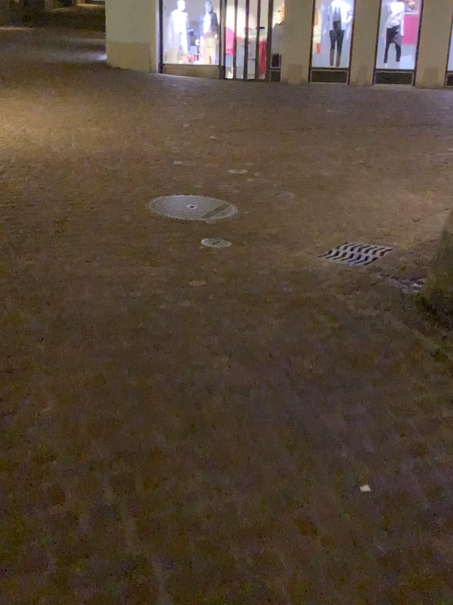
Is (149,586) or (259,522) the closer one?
(149,586)

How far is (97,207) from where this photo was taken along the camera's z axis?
4.81 m

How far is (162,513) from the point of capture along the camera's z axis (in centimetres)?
187

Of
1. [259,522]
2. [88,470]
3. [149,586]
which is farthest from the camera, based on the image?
[88,470]

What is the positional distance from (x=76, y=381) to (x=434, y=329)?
5.68ft

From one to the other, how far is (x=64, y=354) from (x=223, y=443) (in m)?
0.88

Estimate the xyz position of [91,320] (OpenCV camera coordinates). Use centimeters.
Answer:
(-63, 8, 304)

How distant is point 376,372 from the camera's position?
2.74 metres

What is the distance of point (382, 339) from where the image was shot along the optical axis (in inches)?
119

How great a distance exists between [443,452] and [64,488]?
1.29 metres

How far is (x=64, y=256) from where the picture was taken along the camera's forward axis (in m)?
3.84

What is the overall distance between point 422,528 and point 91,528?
3.14ft

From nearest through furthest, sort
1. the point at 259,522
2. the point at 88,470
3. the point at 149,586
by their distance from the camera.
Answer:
the point at 149,586 → the point at 259,522 → the point at 88,470

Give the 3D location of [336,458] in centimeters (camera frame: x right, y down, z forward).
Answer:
(37, 53, 219)

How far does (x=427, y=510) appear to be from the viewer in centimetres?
197

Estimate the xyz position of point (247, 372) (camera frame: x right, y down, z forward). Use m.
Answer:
(0.09, 0.29, 2.68)

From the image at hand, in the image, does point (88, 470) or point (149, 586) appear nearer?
point (149, 586)

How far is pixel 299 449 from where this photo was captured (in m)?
2.22

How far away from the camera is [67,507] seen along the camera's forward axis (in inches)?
74.0

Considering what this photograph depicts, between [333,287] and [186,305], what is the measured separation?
2.87ft

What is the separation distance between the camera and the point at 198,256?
3981mm

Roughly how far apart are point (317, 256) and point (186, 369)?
1740 millimetres
